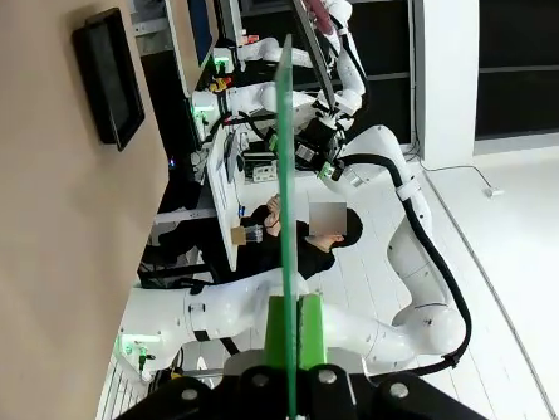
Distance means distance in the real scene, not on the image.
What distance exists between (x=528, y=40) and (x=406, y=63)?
4.827 ft

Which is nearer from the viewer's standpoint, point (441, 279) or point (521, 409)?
point (441, 279)

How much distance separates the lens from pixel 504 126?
16.330 ft

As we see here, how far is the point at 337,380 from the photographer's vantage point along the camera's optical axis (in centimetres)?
10.5

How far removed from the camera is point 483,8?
13.483 feet

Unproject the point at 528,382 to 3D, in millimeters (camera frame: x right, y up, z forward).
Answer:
(1666, -1183, 2608)

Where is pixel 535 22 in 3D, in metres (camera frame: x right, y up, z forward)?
(2.806, 2.061, 4.154)

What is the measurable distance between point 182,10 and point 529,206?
3.842m

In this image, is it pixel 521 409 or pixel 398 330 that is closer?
pixel 398 330

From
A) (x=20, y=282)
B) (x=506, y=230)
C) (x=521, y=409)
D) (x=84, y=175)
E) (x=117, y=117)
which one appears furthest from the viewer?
(x=506, y=230)

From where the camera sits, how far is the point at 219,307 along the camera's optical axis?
0.884 meters

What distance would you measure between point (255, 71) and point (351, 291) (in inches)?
82.39

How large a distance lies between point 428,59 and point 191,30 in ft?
10.310

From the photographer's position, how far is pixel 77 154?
52.2cm

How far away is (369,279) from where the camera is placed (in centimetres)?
385.5

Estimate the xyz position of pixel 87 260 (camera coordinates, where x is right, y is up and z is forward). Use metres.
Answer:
(-0.233, -0.062, 0.516)

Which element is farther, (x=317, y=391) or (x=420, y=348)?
(x=420, y=348)

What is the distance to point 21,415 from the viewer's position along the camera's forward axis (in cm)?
32.6

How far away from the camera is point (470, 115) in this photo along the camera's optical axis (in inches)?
183.34

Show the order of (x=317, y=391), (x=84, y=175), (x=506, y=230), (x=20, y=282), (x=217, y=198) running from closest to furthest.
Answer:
(x=317, y=391) → (x=20, y=282) → (x=84, y=175) → (x=217, y=198) → (x=506, y=230)

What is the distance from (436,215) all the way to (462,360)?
1.696 m

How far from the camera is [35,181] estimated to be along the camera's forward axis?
421 millimetres

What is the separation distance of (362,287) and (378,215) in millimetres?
974
